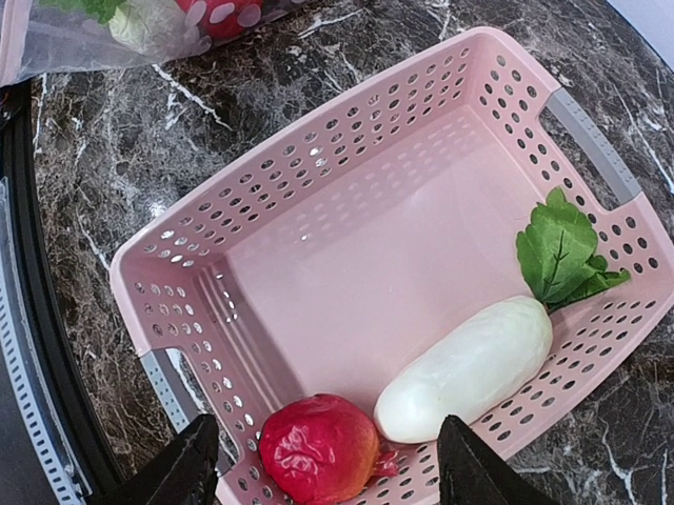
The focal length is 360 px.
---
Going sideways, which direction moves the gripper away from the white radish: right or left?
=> left
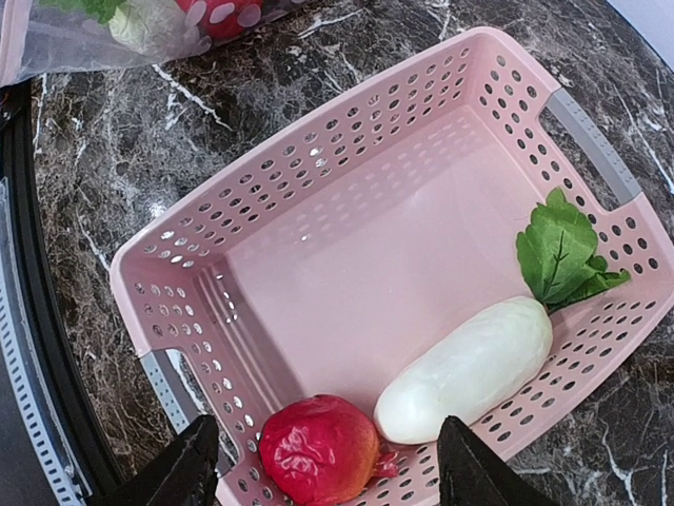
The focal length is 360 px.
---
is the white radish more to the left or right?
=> right
